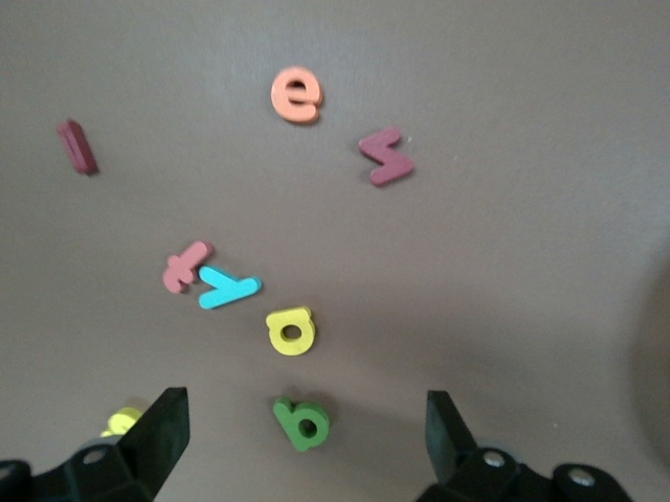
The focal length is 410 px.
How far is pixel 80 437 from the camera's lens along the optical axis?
252mm

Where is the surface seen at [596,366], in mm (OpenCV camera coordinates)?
(140, 62, 217)

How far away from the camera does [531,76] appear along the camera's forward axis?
202 millimetres

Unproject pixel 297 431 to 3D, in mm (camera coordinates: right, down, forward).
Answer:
(-23, 101, 229)

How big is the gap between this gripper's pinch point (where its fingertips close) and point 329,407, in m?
0.076

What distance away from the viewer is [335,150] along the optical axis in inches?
8.44

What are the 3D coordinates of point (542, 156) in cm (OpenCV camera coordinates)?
(10.5, -4.9, 20.6)

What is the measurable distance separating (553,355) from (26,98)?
0.325 metres

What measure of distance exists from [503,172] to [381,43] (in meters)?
0.091

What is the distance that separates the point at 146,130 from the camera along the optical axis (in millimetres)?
222

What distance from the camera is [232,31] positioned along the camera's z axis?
0.694 ft

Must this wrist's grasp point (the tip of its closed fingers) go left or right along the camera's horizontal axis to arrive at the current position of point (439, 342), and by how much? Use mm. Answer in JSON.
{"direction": "right", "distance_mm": 67}

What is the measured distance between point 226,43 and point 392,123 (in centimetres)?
9.7

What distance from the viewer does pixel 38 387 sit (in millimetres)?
250

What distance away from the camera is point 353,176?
21.5cm

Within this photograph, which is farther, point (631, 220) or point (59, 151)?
point (59, 151)

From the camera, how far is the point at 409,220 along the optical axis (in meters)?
0.216

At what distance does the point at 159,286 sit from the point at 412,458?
0.582 feet

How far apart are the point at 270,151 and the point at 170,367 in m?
0.140

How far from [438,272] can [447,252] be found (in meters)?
0.012

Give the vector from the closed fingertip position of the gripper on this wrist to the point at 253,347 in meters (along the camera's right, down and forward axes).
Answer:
(-0.037, -0.005, 0.069)

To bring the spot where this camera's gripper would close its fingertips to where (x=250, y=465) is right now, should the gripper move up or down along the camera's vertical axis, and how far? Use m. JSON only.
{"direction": "down", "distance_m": 0.069}

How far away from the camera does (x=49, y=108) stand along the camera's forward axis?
22.6 cm
